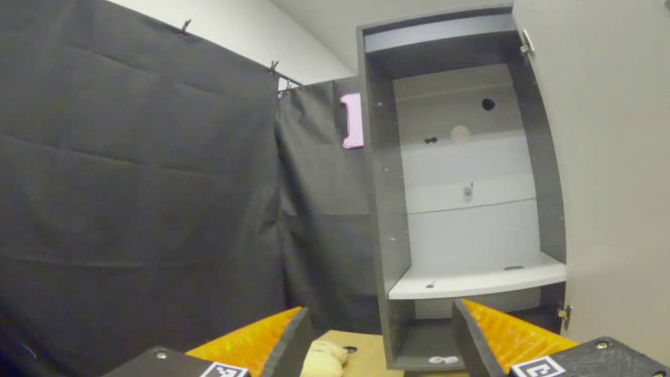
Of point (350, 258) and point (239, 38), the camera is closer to point (350, 258).
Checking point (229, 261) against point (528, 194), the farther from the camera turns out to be point (229, 261).
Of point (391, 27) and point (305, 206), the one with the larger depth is point (305, 206).
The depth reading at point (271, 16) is 194.8 cm.
